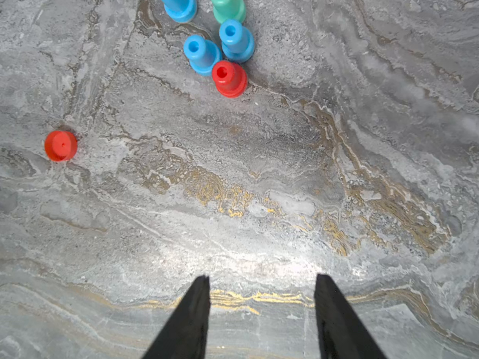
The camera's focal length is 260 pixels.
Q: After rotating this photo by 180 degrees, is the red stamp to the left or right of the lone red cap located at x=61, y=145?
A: Left.
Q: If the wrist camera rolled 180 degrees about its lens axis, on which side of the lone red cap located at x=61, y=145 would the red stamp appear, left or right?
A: Left.
